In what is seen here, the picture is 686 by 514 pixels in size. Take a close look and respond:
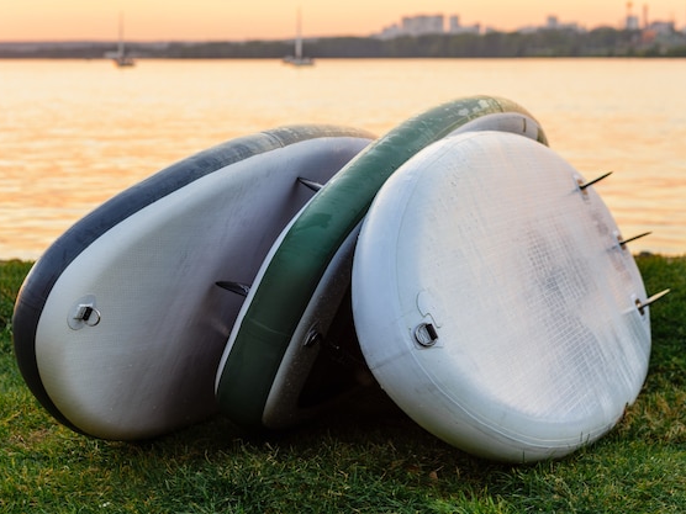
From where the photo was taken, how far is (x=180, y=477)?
3.64m

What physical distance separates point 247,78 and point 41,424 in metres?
75.4

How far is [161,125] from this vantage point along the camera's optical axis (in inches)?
1056

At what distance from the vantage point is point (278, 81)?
224 ft

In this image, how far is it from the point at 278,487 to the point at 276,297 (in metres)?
0.61

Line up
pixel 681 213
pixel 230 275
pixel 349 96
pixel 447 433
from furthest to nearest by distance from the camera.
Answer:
pixel 349 96 → pixel 681 213 → pixel 230 275 → pixel 447 433

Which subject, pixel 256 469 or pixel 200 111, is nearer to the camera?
pixel 256 469

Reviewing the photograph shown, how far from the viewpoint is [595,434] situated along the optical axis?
153 inches

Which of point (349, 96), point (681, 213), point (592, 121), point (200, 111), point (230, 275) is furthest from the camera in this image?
point (349, 96)

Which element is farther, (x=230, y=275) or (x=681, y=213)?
(x=681, y=213)

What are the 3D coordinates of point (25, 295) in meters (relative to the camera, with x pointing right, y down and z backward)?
(-1.05, 0.13, -3.70)

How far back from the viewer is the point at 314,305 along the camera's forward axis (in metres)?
3.69

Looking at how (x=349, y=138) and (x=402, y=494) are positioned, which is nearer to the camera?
(x=402, y=494)

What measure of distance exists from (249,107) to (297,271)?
3385 centimetres

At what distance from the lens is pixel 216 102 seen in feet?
131

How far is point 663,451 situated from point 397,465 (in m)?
1.00

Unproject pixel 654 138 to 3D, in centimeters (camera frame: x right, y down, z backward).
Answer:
(626, -238, -2266)

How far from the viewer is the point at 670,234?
36.7ft

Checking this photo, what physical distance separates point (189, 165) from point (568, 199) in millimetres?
1563

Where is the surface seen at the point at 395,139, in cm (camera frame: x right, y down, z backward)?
(19, -43, -417)

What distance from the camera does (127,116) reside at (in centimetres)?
3064

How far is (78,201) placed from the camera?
507 inches

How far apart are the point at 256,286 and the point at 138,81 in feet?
216
